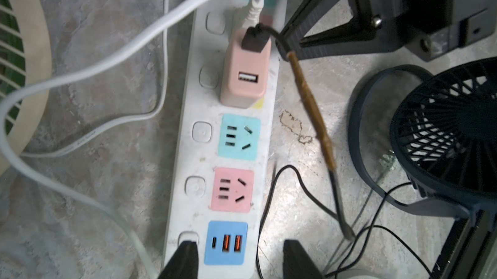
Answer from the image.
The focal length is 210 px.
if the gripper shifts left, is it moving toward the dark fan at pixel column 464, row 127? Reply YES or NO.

NO.

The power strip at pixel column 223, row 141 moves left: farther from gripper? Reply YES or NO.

YES.

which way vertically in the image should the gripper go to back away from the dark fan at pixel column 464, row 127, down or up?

Down.

